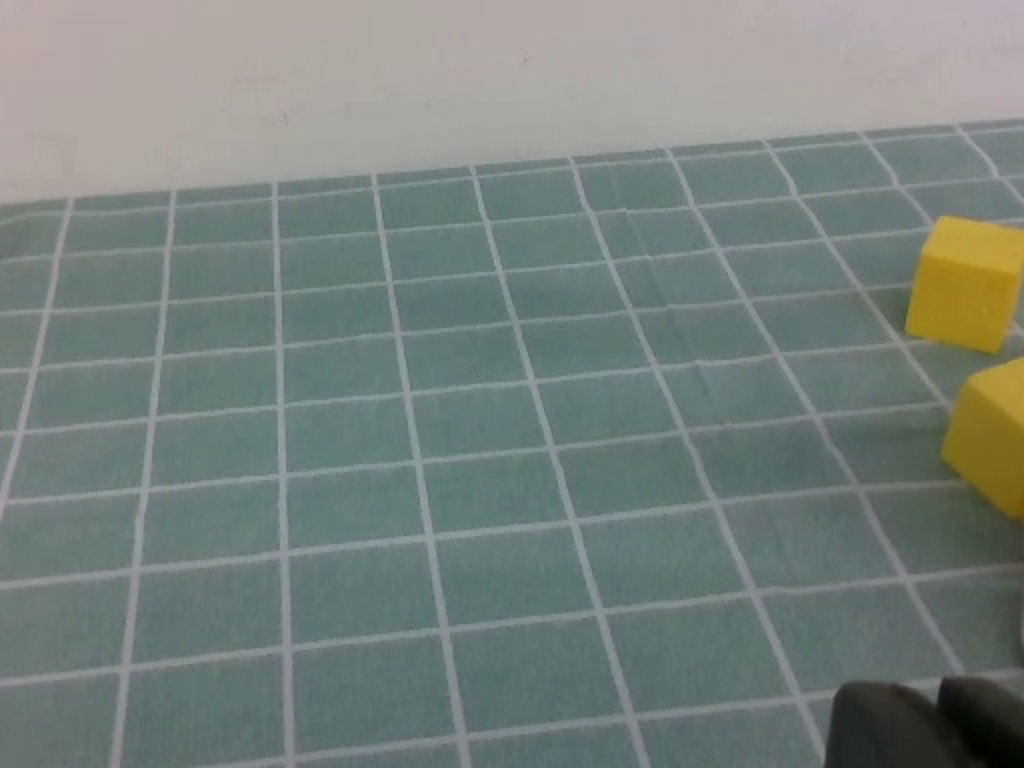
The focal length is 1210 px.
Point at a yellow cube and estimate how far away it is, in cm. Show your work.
Pixel: (971, 267)
Endpoints: (954, 342), (983, 222)
Span in pixels = √((983 − 954)² + (342 − 222)²) = 123 px
Actual span ≈ 5.2 cm
Depth = focal length × actual span / span in pixels = 1210 × 5.2 / 123 = 51.2 cm
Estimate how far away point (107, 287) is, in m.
0.579
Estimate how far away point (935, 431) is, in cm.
46.6
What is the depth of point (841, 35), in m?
0.650
